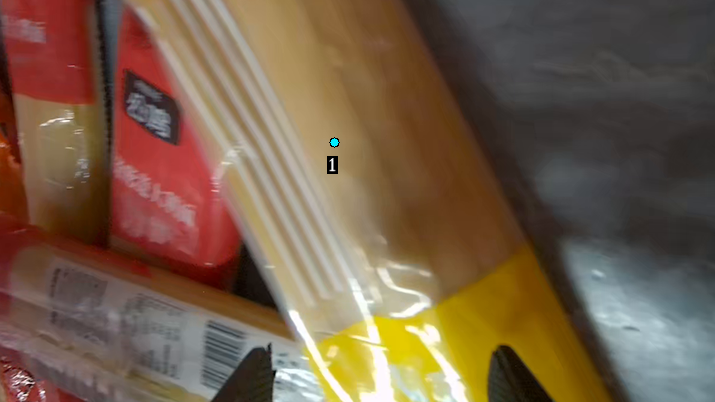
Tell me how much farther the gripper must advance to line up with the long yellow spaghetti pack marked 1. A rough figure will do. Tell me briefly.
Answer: 5 cm.
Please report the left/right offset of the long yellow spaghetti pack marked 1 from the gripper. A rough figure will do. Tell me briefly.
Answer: Roughly 1 cm left.
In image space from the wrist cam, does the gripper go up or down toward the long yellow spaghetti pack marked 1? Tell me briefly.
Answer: Should be up.
